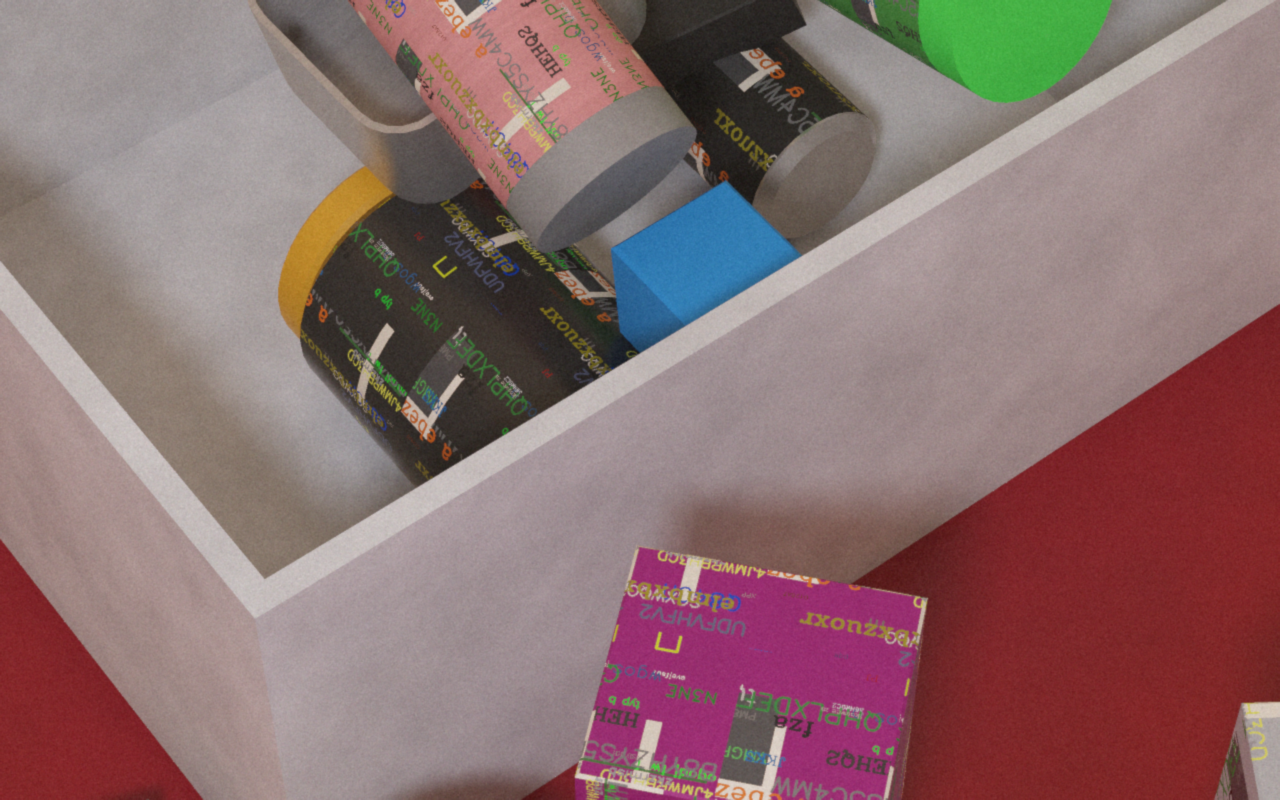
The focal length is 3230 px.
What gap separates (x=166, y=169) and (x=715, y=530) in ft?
0.941

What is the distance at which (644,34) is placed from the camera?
41.74 inches

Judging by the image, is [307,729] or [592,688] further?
[592,688]

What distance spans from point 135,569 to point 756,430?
0.177m

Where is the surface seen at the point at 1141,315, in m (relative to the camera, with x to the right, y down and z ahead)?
(0.159, -0.027, 1.023)

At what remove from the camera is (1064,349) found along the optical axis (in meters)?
1.003

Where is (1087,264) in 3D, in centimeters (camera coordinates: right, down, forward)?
(13.5, -4.1, 97.4)

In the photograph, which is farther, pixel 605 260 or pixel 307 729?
pixel 605 260

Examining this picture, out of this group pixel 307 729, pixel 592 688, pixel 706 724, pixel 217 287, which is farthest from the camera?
pixel 217 287

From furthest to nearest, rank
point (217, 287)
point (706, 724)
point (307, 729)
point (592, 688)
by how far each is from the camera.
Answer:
point (217, 287) > point (592, 688) > point (307, 729) > point (706, 724)

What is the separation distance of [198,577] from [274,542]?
0.620 ft

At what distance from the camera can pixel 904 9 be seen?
36.64 inches

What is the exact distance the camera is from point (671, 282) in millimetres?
927

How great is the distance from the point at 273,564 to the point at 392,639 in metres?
0.169

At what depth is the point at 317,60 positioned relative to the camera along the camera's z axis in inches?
39.77

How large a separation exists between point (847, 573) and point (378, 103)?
207mm

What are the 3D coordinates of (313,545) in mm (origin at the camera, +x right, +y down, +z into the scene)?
(-104, 46, 1024)

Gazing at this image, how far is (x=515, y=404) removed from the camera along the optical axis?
3.126ft

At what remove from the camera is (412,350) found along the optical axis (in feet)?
3.196

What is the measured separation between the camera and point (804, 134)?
105.8cm

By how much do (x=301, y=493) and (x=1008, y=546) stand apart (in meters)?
0.227

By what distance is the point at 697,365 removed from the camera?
2.836ft

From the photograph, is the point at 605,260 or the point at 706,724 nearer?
the point at 706,724
